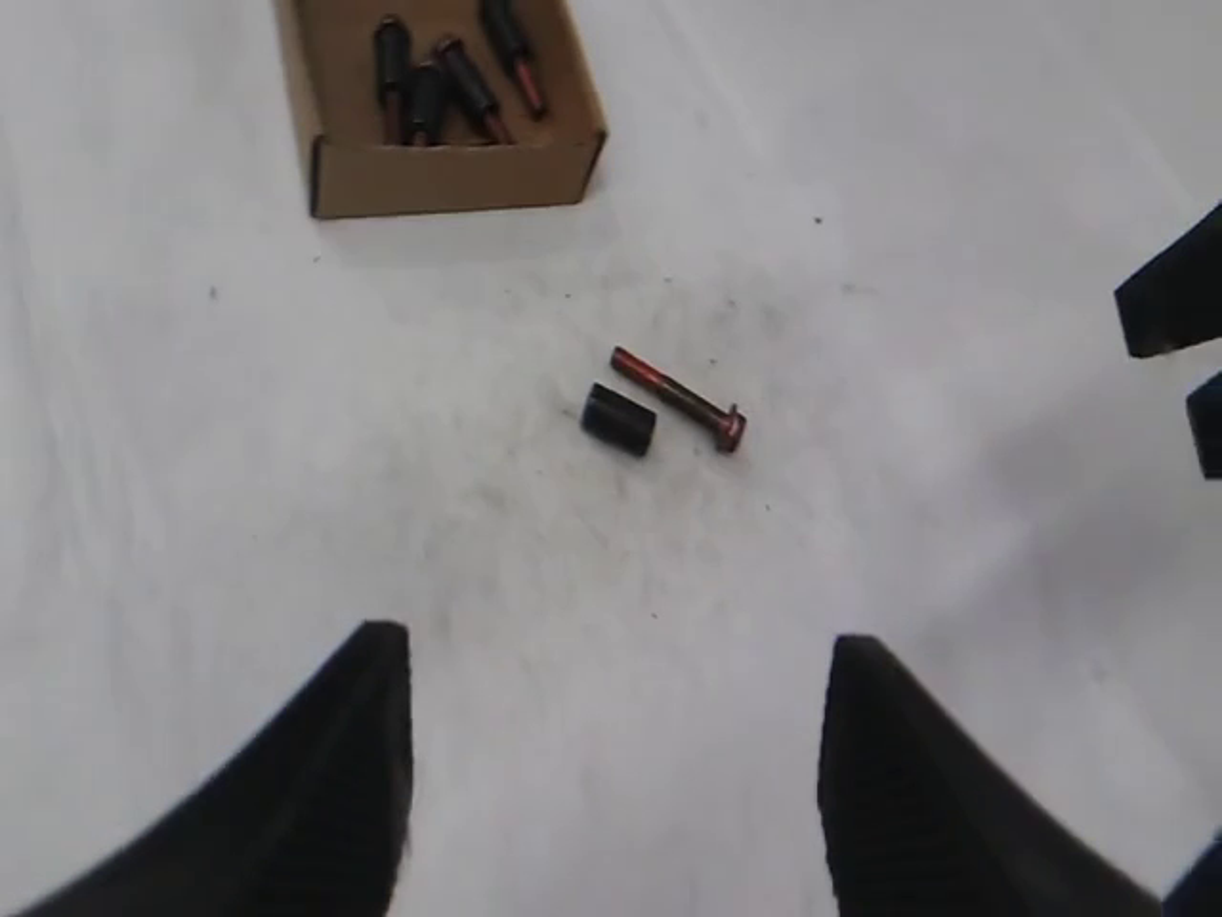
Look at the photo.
(1) Let me know the length of the sleeve near (621, 419).
Solution: about 28 mm
(2) Give me the width of the sleeve near (621, 419), please.
Solution: about 20 mm
(3) What's the camera depth reading for the box near (461, 172)?
Solution: about 385 mm
(4) How far apart, point to point, are the box near (461, 172) and the bolt near (678, 400)?
Solution: about 128 mm
